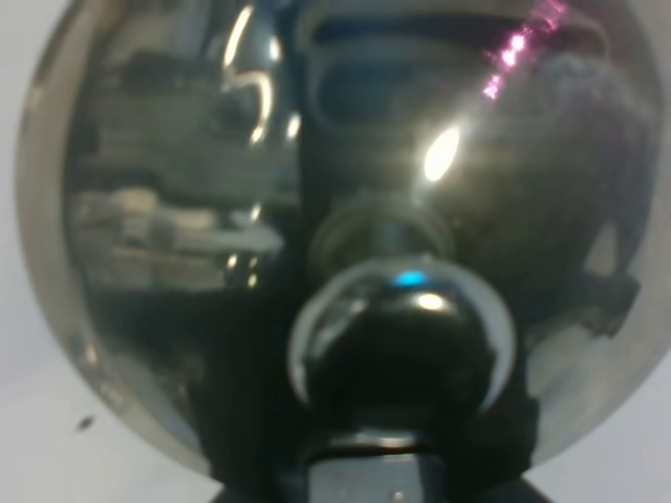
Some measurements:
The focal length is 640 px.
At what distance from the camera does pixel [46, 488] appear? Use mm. 217 mm
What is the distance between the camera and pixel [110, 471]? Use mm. 237 mm
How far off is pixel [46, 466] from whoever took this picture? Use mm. 214 mm
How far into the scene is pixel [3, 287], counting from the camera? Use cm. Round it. 18 cm
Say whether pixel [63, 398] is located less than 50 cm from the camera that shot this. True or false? true
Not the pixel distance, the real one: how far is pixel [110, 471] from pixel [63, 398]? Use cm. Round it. 4 cm
